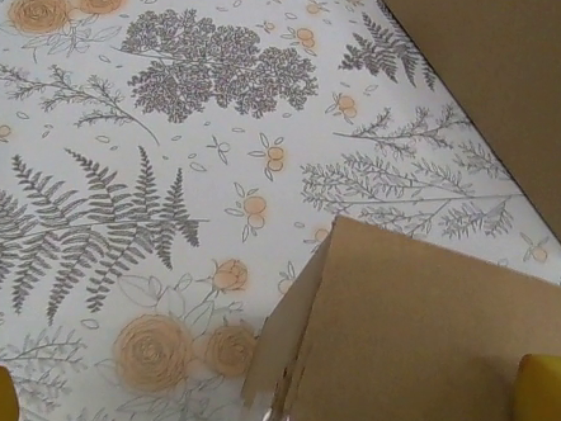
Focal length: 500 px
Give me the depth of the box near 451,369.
10.2 centimetres
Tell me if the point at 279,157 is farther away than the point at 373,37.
no
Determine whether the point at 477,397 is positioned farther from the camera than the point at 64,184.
no
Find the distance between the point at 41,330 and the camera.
24.8 centimetres
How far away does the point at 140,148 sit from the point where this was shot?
29.4 centimetres
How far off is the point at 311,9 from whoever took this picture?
35.2 centimetres
